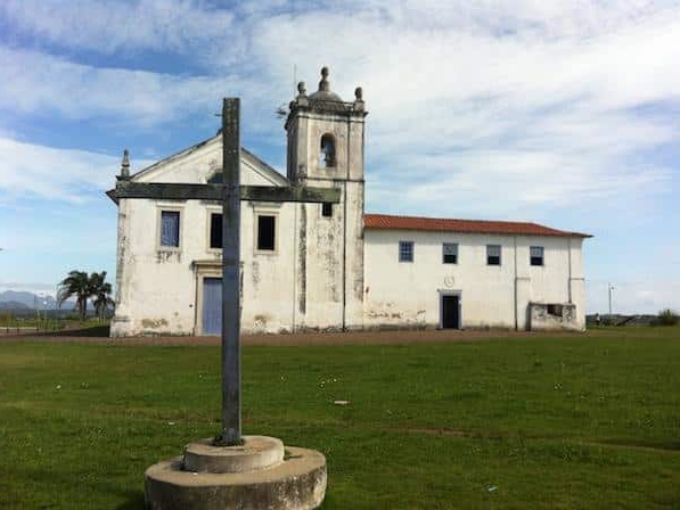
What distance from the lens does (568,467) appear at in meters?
6.17

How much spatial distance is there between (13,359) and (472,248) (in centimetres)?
2184

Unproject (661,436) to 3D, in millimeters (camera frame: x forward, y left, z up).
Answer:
(7546, -3789, -2143)

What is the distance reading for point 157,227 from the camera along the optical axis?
26.8 m

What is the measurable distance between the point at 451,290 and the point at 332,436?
24.7 metres

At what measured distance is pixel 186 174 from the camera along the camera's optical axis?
2765cm

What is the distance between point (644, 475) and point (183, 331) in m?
22.9

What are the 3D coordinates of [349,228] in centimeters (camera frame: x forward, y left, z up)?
(2988, -43, 125)

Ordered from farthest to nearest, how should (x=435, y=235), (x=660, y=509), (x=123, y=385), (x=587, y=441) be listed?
(x=435, y=235) → (x=123, y=385) → (x=587, y=441) → (x=660, y=509)

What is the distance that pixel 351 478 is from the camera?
19.2 ft

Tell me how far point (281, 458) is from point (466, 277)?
2744 cm

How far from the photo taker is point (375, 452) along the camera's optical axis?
686cm

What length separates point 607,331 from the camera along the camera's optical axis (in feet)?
106

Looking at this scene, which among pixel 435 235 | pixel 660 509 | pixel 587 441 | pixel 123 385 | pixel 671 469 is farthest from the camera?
pixel 435 235

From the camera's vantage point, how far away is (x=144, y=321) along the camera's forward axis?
26430mm

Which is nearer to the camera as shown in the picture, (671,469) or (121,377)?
(671,469)

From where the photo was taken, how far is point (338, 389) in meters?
11.3

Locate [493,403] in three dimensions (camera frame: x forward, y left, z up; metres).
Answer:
(9.71, -2.33, -2.26)

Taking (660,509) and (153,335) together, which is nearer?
(660,509)

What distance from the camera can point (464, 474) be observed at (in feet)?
19.5

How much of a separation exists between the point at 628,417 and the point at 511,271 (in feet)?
80.0

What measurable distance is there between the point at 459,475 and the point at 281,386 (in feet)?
20.7
